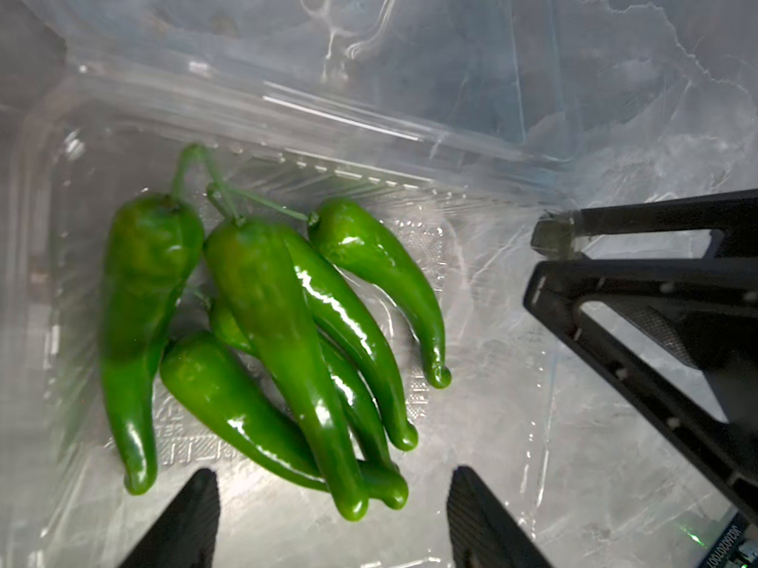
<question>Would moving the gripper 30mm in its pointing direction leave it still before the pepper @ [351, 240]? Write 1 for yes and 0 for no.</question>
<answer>1</answer>
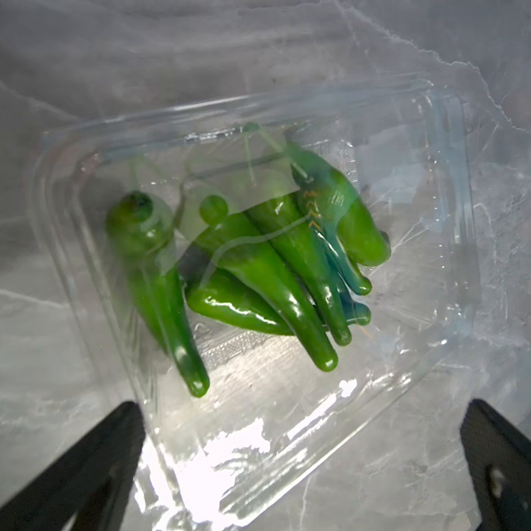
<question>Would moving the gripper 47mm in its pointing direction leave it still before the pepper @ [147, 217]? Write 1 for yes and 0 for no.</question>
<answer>1</answer>
